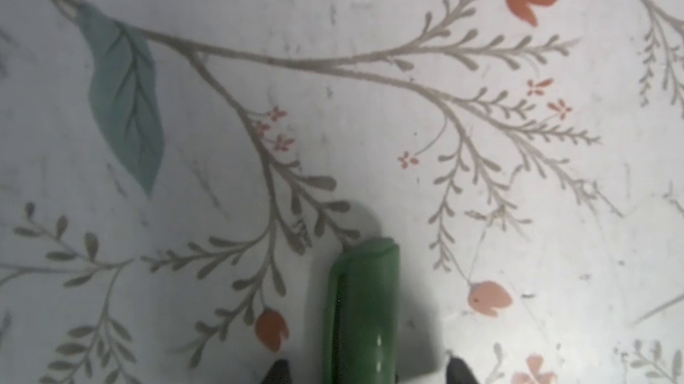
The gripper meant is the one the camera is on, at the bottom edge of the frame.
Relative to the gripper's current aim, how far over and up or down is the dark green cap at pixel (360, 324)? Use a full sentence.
Move 0.1 centimetres to the left and 1.9 centimetres up to align with the dark green cap at pixel (360, 324).

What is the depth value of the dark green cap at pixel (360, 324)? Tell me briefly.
It's 8.6 centimetres away.

